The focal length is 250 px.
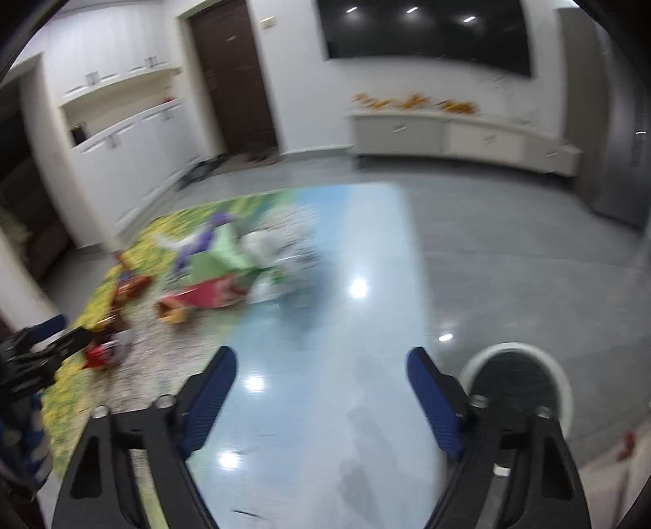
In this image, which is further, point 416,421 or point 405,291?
point 405,291

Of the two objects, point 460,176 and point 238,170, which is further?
point 238,170

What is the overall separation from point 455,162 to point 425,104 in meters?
0.51

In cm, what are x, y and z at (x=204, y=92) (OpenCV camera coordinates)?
(-133.3, -196.2, 211.8)

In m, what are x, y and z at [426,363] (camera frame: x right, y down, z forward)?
(0.042, 0.040, 0.092)

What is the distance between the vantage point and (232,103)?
2.24 m

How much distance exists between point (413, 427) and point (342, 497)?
0.240 feet

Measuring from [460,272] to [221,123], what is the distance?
2837mm

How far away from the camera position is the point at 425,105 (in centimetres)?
145.3

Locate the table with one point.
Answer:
(326, 408)

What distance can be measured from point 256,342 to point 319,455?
0.398 ft

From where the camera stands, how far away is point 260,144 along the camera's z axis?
2.29m

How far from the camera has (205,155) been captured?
2.47 metres

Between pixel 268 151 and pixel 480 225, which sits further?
pixel 268 151

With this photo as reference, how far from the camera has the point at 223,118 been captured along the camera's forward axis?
2378 millimetres

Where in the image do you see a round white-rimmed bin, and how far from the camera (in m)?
(520, 383), 0.372 m

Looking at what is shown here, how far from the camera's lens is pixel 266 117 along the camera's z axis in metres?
2.32

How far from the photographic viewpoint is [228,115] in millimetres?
2352

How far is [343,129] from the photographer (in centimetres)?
177.7
